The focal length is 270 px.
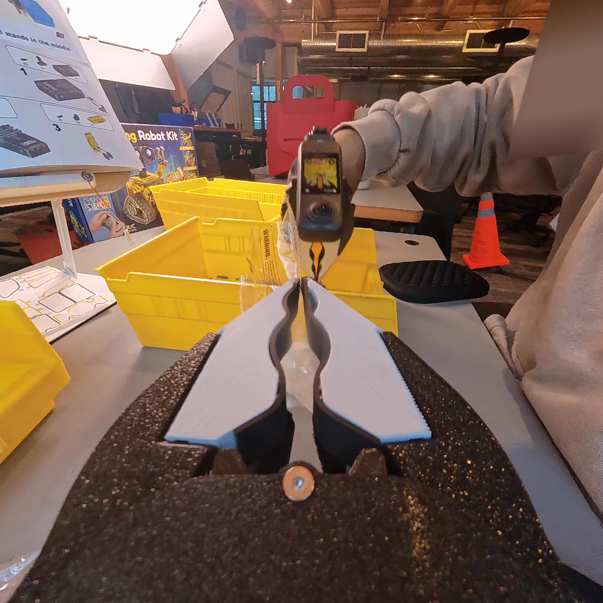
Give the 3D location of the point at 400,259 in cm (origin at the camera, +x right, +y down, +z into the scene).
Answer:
(21.2, -8.9, 58.7)

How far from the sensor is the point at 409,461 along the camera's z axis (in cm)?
5.8

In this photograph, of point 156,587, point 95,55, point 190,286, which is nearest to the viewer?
point 156,587

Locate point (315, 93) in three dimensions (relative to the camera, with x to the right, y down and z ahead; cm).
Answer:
(5.2, -76.6, 103.8)

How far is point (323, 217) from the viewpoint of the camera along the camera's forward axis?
25.0cm

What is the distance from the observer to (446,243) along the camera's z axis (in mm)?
1100

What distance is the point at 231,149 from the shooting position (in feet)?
12.930

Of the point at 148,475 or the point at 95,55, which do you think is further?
the point at 95,55

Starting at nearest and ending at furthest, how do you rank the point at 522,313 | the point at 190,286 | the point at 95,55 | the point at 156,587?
the point at 156,587 → the point at 190,286 → the point at 522,313 → the point at 95,55

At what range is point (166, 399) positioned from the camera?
2.84 inches

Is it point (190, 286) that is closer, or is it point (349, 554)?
point (349, 554)

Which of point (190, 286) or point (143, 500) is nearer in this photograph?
point (143, 500)

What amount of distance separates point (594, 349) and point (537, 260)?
3.155 metres

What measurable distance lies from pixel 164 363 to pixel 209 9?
0.659m

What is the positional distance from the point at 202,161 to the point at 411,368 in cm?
111.3

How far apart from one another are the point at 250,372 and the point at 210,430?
2.0cm

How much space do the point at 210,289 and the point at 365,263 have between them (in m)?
0.266

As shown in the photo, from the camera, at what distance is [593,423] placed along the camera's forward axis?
0.197 metres

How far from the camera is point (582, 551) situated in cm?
16.6

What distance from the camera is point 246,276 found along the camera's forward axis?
15.1 cm

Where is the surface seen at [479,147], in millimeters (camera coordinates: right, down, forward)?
(239, -206, 370)

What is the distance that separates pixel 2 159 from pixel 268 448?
38.8 cm

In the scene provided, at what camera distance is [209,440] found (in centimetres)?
6.3
